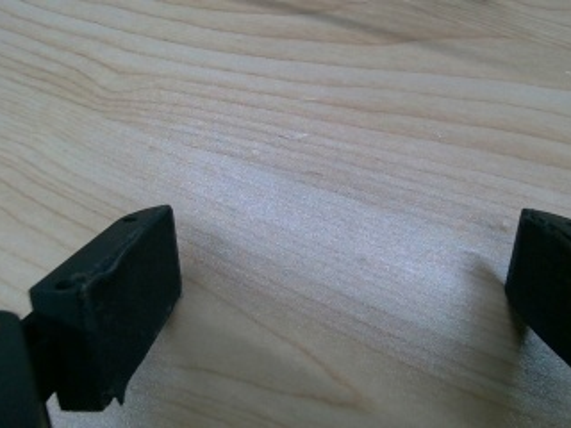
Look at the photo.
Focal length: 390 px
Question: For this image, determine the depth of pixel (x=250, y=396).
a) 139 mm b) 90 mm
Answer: b

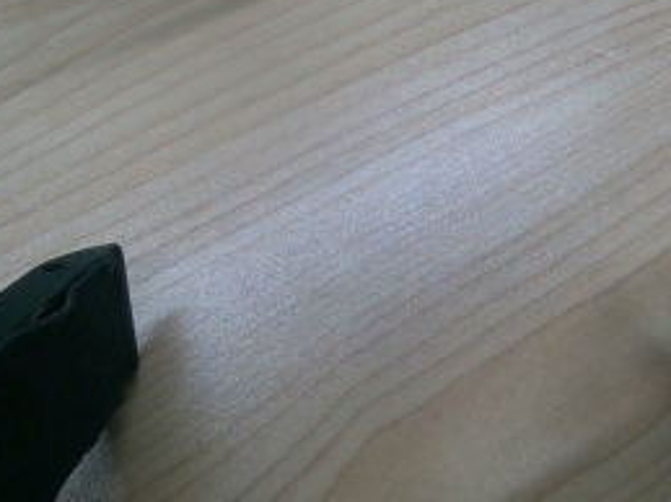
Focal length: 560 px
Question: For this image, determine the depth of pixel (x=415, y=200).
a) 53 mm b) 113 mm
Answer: b

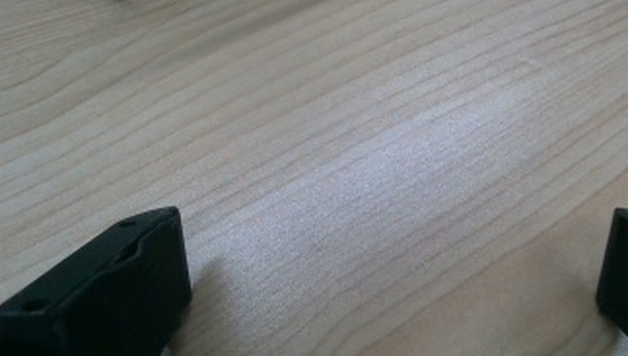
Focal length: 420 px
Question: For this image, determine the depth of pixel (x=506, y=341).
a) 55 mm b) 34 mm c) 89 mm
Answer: c

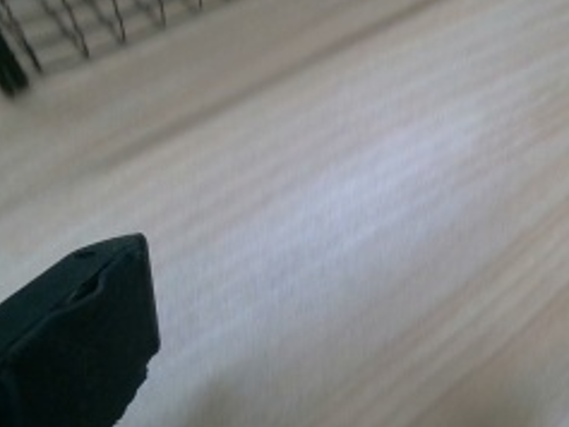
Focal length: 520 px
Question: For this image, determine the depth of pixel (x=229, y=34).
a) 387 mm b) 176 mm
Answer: b

